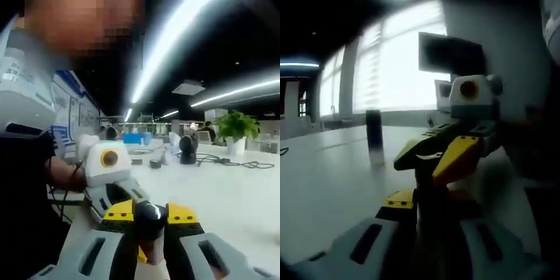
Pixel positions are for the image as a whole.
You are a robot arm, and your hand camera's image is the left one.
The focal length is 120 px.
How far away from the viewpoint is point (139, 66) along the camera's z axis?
105.92 inches

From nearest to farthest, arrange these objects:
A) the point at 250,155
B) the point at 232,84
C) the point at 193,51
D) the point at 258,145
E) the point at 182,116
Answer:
the point at 250,155 → the point at 193,51 → the point at 258,145 → the point at 232,84 → the point at 182,116

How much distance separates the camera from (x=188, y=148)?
0.542 m

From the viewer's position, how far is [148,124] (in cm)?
534.1

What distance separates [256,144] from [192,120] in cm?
288.9

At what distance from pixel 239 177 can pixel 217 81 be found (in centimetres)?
378.4

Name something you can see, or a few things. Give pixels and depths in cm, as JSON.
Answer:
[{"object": "potted plant", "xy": [235, 125], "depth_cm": 60.3}, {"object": "bottle", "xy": [151, 220], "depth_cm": 8.3}, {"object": "table", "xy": [225, 198], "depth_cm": 20.4}]

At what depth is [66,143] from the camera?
2224mm

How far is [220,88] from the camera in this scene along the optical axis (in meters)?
3.267

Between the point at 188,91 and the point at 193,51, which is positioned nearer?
the point at 193,51

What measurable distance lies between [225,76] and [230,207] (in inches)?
147.24

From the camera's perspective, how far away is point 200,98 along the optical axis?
13.440 ft

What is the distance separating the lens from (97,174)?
16.6 centimetres

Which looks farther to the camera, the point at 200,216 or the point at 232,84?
the point at 232,84

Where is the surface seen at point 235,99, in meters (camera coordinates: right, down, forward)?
(3.354, -1.519, 3.287)

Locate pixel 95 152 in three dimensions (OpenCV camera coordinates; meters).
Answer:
(-0.062, 0.017, 0.164)

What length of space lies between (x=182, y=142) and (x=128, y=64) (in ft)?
9.290

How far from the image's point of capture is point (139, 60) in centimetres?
245.4
